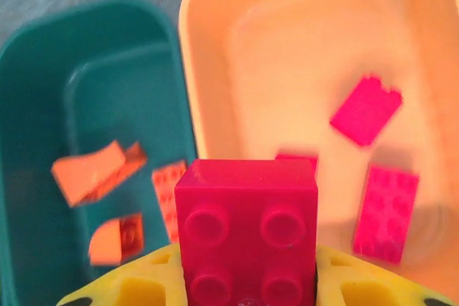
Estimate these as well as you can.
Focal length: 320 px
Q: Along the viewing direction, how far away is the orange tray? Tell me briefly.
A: About 0.252 metres.
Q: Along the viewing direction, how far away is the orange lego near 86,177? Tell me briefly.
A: About 0.258 metres.
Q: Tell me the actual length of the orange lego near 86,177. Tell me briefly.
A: 0.074 metres or so.
